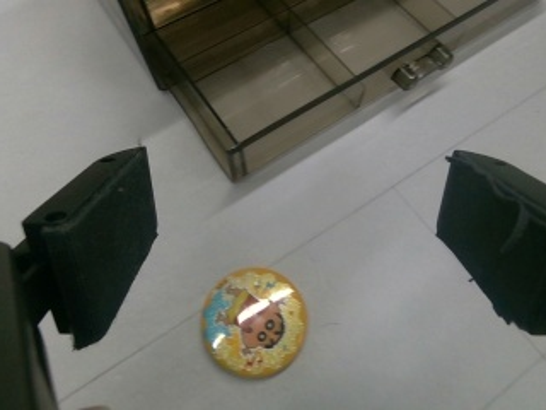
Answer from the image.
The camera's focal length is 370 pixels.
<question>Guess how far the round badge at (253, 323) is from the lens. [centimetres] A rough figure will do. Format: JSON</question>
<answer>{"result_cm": 15}</answer>
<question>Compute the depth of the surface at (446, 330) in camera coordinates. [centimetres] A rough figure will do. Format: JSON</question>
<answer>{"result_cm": 15}</answer>
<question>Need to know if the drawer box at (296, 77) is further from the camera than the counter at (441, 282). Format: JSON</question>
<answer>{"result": true}</answer>
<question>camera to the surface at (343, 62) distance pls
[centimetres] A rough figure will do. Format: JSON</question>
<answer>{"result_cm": 21}</answer>
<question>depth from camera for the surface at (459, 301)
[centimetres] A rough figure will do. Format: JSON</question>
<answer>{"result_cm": 16}</answer>
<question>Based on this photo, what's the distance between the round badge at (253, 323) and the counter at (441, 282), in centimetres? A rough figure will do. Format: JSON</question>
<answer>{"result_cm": 8}</answer>
